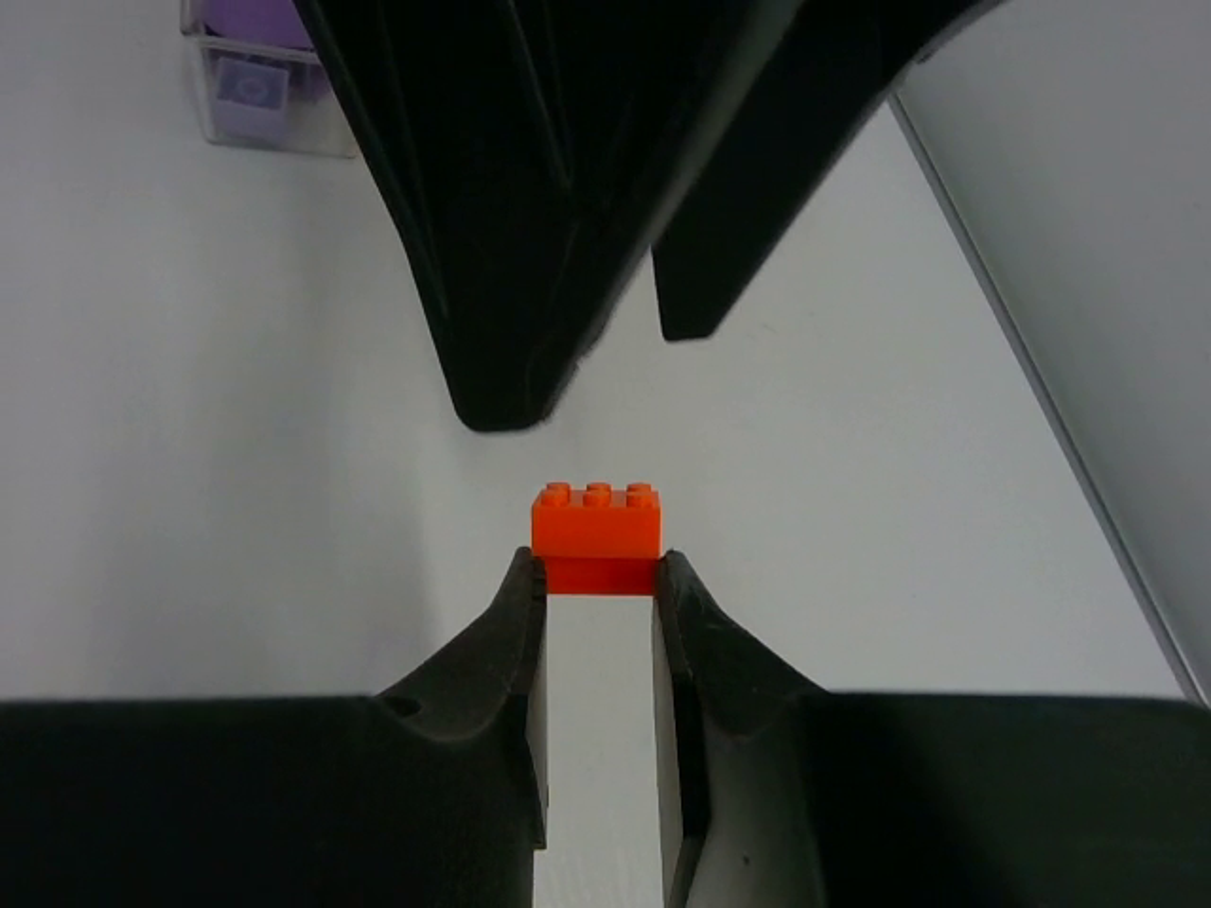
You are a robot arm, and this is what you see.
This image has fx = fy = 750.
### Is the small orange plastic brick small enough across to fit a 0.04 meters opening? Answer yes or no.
yes

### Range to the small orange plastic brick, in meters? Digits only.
0.14

